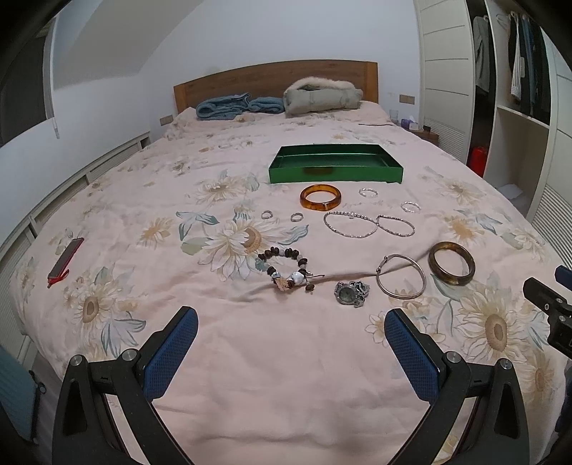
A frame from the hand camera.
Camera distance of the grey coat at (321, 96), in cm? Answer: That's 121.9 cm.
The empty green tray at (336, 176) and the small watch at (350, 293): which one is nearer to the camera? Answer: the small watch
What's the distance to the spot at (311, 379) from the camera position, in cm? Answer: I'd estimate 17.0 cm.
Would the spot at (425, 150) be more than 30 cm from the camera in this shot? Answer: Yes.
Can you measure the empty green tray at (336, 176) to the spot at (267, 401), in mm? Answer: I get 424 mm.
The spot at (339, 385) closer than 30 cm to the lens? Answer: Yes.
